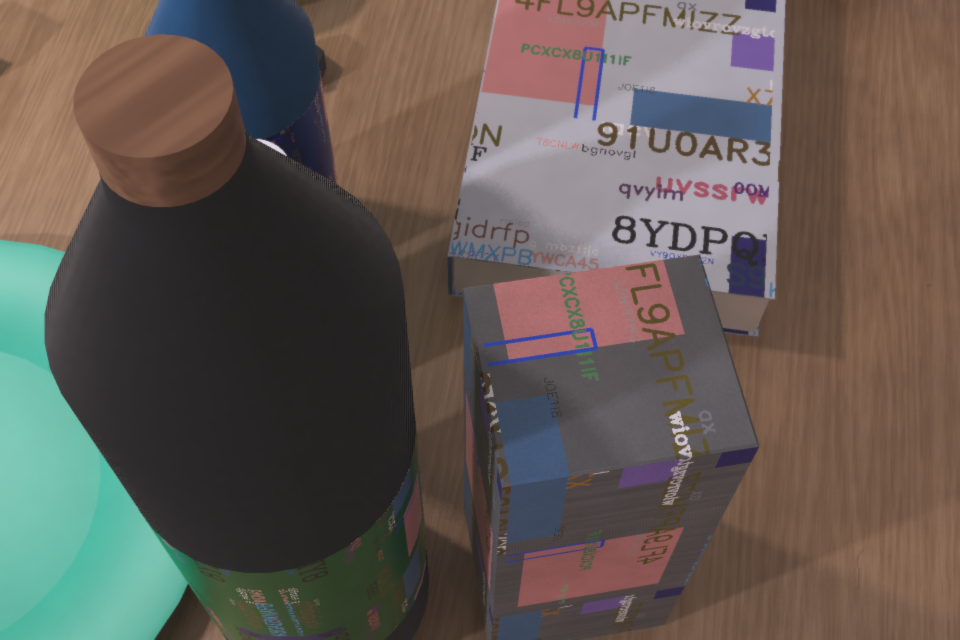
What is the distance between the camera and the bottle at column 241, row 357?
about 261 millimetres
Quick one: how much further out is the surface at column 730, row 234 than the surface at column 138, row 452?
about 268 millimetres
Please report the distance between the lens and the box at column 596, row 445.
about 331 millimetres
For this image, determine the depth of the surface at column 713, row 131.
about 573 millimetres
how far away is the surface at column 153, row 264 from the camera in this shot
about 247 millimetres
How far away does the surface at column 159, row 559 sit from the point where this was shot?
about 491 millimetres
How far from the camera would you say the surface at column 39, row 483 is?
about 516 millimetres
